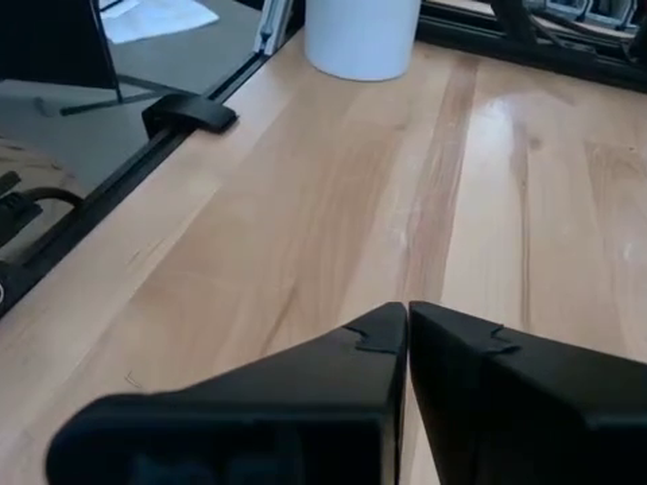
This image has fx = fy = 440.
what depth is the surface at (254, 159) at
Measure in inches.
11.4 inches, roughly.

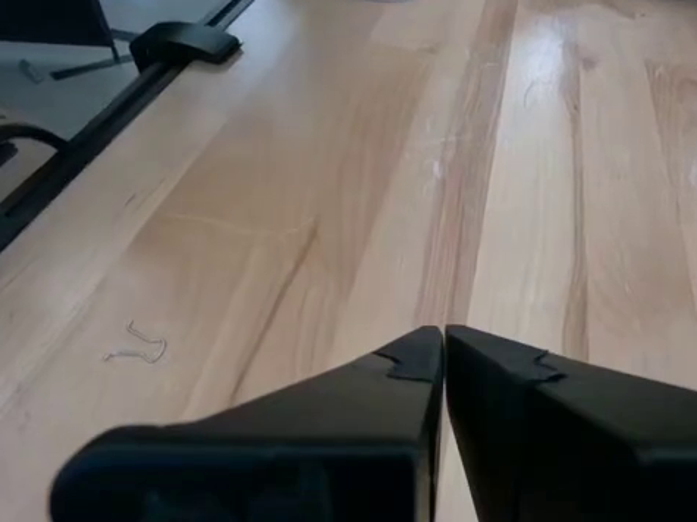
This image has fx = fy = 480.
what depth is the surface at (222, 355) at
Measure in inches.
6.8 inches, roughly.

